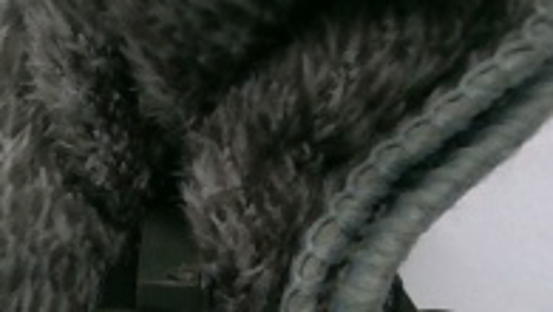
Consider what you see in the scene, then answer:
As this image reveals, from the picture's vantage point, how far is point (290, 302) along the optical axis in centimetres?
7.2

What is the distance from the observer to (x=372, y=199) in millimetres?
72

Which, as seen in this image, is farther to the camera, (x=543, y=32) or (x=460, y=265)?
(x=460, y=265)

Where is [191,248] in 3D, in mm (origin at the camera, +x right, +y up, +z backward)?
(-12, -12, -82)

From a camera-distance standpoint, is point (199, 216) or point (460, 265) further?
point (460, 265)

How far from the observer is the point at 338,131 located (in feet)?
0.243

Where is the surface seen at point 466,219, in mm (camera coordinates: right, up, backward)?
(60, -21, -208)

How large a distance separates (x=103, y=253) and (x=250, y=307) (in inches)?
1.00

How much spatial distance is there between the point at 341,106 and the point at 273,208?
0.048 feet

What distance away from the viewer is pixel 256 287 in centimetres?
7.7

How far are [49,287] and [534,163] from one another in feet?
0.581

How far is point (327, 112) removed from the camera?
74 millimetres

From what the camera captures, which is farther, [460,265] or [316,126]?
[460,265]

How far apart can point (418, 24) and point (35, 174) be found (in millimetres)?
53

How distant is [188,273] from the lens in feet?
0.253

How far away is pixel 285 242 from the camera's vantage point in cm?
7.6

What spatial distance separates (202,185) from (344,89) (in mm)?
22

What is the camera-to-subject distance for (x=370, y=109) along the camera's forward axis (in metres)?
0.073

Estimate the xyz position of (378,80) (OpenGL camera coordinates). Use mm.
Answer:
(11, 8, -73)

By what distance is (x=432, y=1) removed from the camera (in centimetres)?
7.2

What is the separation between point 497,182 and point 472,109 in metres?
0.153
